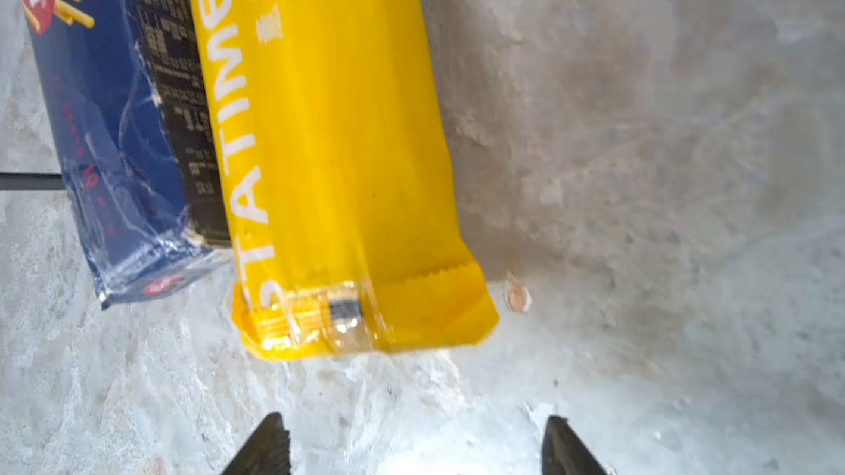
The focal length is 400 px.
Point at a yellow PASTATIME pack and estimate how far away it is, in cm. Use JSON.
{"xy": [329, 103], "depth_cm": 10.7}
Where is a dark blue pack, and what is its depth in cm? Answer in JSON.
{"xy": [106, 73], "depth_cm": 13.7}
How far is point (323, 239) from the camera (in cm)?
10.6
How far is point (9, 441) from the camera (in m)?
0.311
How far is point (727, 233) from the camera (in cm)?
10.3
